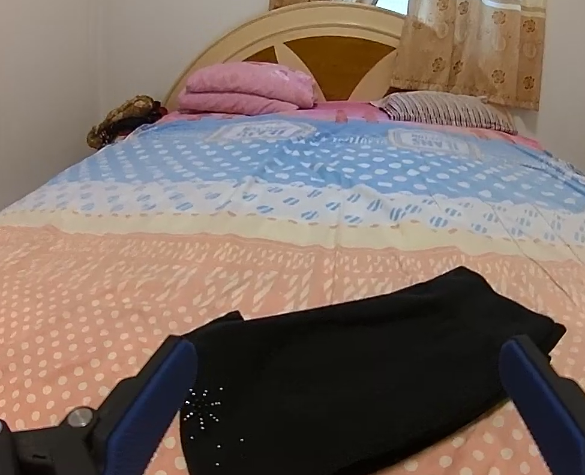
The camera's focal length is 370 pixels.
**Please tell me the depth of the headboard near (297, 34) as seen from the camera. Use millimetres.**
approximately 1697 mm

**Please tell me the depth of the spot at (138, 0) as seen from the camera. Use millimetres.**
approximately 1722 mm

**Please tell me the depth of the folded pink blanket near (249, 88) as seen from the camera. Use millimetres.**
approximately 1474 mm

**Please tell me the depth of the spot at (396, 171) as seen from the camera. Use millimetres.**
approximately 812 mm

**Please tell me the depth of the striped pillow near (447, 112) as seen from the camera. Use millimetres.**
approximately 1467 mm

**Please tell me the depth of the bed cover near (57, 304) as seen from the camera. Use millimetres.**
approximately 371 mm

